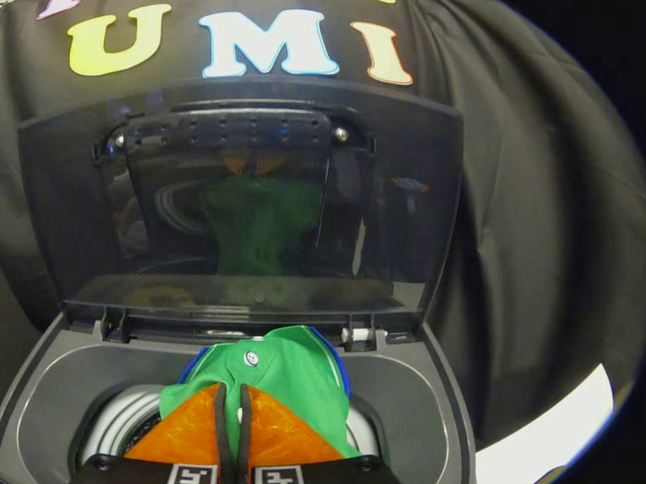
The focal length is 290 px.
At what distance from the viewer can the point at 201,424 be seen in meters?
0.081

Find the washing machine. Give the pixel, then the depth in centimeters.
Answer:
[57,403], 12.1 centimeters

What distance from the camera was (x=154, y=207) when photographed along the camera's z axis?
172 mm

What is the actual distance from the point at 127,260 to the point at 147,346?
89 mm

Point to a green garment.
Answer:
[287,372]

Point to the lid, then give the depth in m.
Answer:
(234, 207), 0.184 m

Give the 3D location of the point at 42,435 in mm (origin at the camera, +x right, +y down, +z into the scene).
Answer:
(-197, 168, 86)

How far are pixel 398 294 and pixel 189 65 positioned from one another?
751 mm

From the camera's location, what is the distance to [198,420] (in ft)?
0.273

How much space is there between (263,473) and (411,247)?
20.0cm

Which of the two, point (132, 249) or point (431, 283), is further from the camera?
point (431, 283)

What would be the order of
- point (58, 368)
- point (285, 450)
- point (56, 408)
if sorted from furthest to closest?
1. point (58, 368)
2. point (56, 408)
3. point (285, 450)

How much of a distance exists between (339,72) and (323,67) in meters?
0.057

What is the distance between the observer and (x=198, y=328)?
222mm

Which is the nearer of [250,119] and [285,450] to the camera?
[285,450]

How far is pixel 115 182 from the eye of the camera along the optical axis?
15.8 cm

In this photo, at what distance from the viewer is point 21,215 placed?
1.559 ft

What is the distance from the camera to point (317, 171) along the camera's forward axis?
0.600ft

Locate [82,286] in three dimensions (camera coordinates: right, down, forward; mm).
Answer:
(-203, 40, 184)

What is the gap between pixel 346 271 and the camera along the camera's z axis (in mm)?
222
